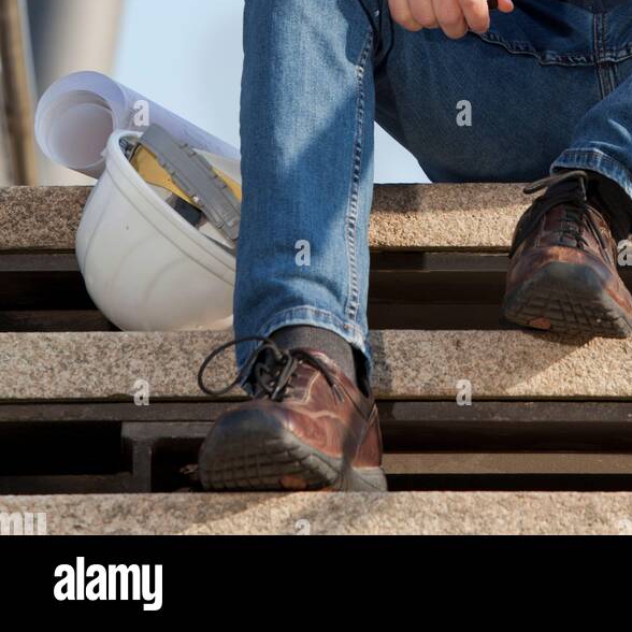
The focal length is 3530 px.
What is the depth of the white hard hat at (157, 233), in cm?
435.9
